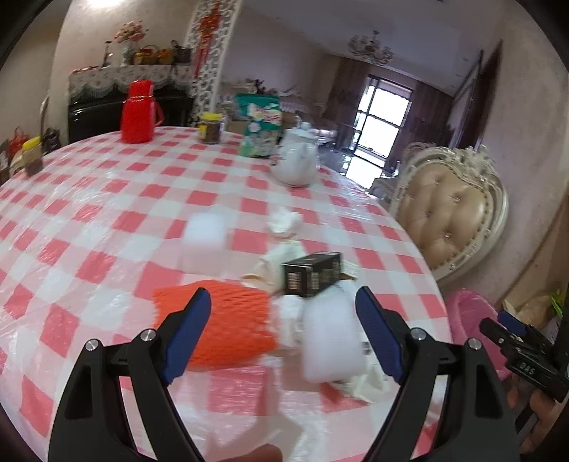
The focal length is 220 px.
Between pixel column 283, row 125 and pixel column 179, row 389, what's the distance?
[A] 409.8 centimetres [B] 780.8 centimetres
A
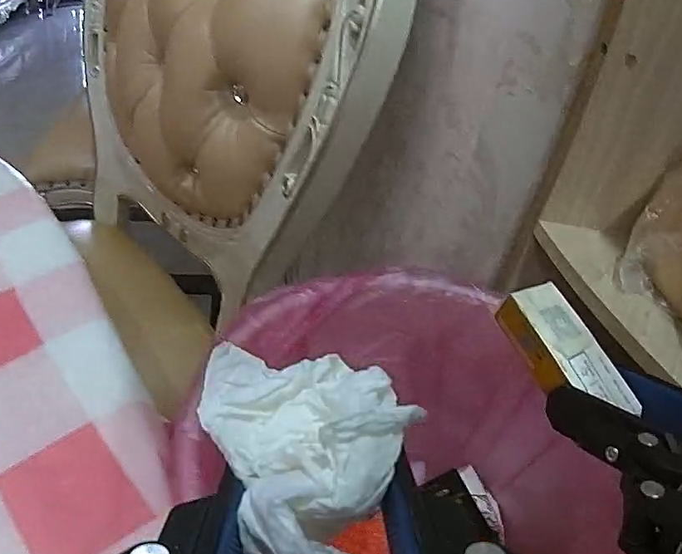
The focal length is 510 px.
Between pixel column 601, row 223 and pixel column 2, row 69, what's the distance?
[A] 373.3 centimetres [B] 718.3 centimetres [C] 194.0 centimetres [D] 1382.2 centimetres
A
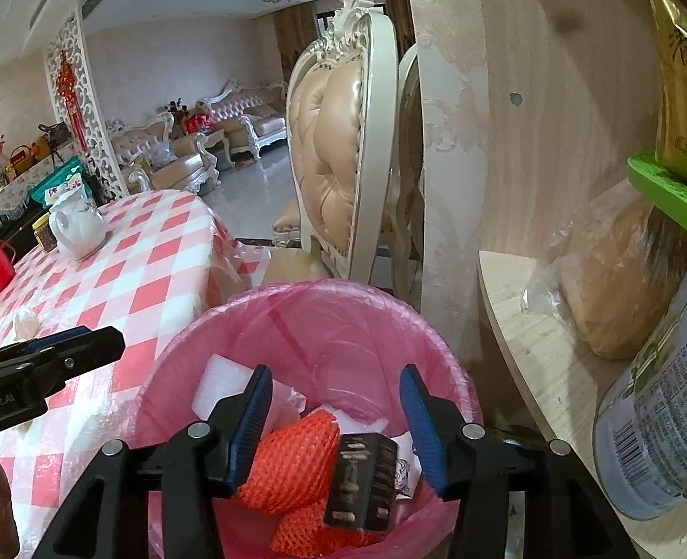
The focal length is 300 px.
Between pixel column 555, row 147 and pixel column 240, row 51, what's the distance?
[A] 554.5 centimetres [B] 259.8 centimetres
A
